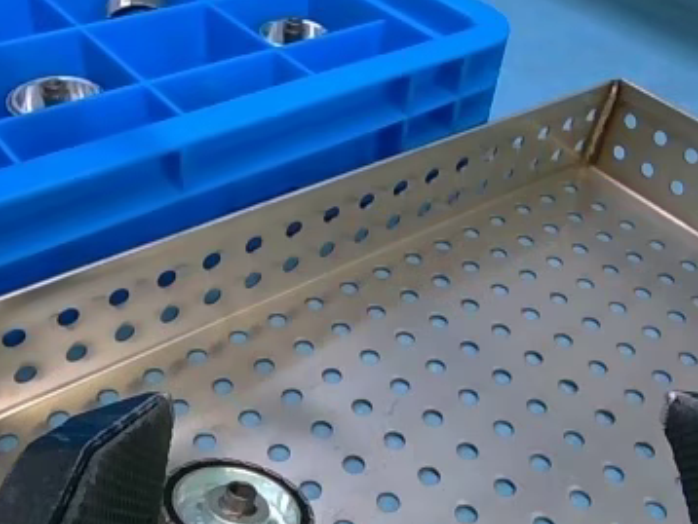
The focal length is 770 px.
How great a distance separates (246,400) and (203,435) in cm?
1.7

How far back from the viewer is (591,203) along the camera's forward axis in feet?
1.024

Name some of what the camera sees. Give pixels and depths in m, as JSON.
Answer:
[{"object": "blue tray", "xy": [203, 112], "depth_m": 0.236}, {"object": "steel tray", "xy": [498, 357], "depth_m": 0.242}]

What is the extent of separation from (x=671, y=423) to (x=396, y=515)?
0.110 m

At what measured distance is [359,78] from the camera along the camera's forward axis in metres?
0.259

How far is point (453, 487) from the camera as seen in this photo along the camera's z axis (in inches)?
7.99

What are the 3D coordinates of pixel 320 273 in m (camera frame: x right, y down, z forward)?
(-0.010, 0.004, 0.262)

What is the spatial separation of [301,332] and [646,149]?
0.169m

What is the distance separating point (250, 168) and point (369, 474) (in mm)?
102

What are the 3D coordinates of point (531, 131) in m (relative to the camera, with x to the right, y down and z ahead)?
(0.070, -0.050, 0.300)

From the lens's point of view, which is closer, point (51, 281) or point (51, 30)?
point (51, 281)

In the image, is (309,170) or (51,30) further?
(51,30)

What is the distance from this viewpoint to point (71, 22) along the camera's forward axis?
31.1cm

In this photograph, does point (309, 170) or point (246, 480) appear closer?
point (246, 480)

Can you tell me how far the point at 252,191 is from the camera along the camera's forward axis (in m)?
0.250

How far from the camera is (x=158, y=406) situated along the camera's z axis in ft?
0.313

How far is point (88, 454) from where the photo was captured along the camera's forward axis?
0.249 feet

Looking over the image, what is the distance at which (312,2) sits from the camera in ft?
1.193
